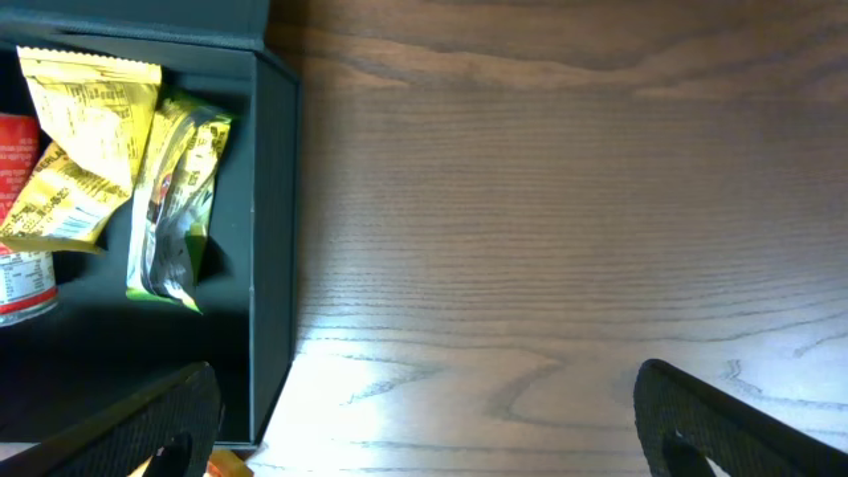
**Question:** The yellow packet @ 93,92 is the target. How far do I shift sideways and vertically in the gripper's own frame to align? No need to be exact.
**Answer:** left by 15 cm / up by 5 cm

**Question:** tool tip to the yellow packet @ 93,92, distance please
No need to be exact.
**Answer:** 21 cm

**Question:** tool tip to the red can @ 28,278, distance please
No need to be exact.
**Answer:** 23 cm

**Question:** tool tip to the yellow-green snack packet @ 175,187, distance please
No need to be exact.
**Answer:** 19 cm

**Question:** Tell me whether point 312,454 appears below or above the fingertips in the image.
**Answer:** below

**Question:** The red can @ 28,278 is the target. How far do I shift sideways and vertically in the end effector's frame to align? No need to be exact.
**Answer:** left by 20 cm / down by 4 cm

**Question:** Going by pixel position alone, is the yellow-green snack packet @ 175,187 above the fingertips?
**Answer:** yes

